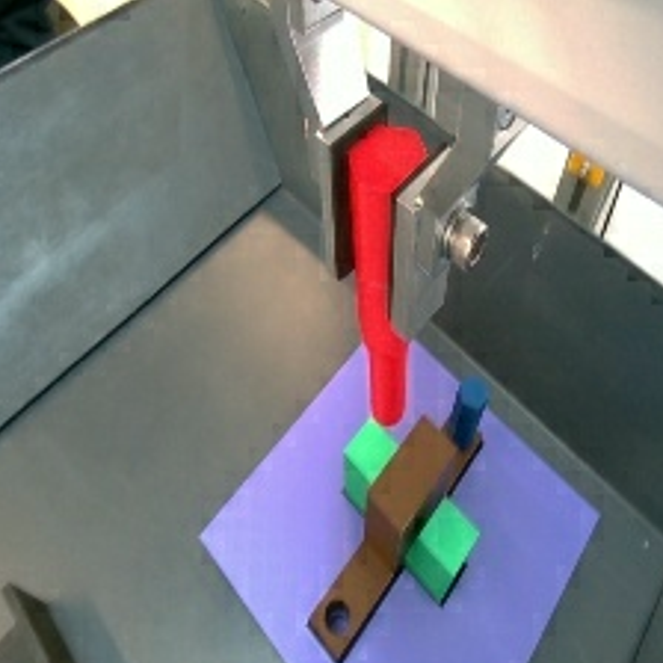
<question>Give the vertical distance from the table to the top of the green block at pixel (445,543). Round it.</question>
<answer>around 0.11 m</answer>
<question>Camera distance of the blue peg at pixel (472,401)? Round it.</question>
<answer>around 0.34 m</answer>
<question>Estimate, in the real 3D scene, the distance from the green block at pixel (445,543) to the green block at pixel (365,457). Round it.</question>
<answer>around 0.07 m</answer>
